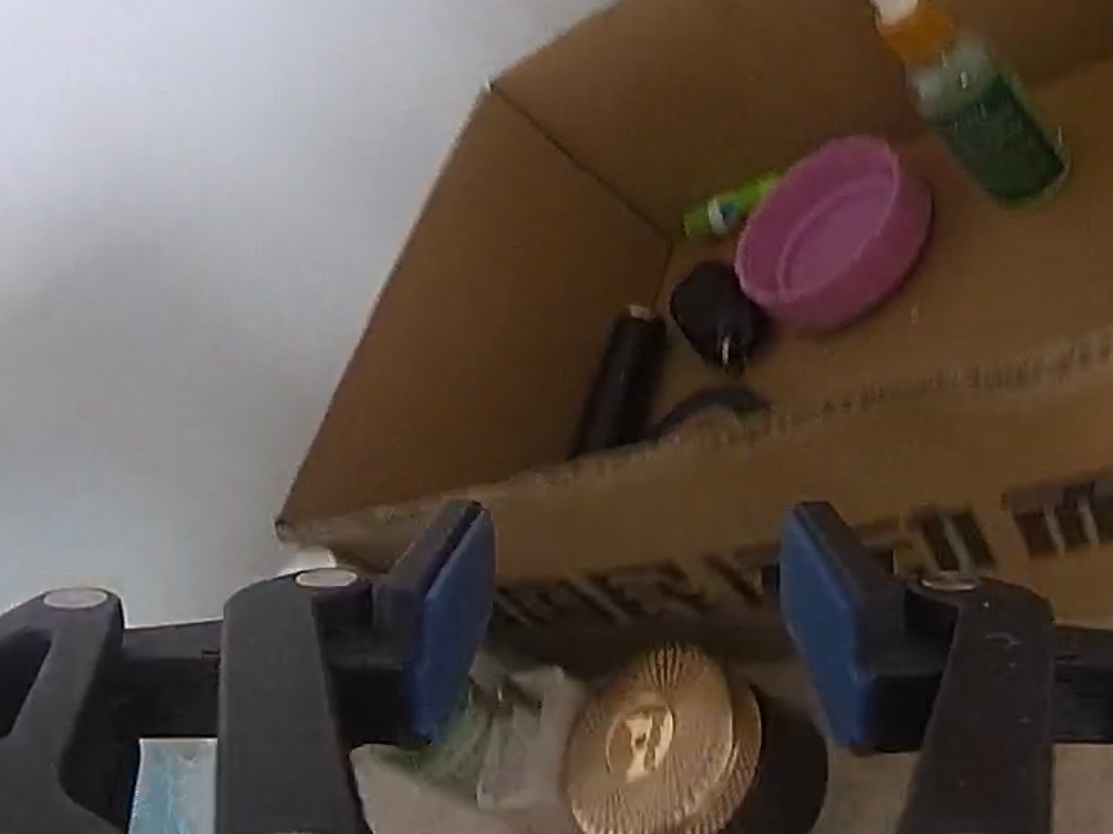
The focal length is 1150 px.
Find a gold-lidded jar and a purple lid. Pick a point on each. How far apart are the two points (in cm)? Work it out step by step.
Gold-lidded jar: at (662, 758), depth ≈ 26.9 cm
Purple lid: at (832, 241), depth ≈ 41.0 cm
Difference across the image ≈ 14.8 cm
Depth difference = 41.0 - 26.9 = 14.1 cm
Straight-line distance = sqrt(difference across the image^2 + depth difference^2) = sqrt(14.8^2 + 14.1^2) = 20.4 cm
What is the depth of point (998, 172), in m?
0.351
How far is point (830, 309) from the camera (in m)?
0.384
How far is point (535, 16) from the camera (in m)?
1.403
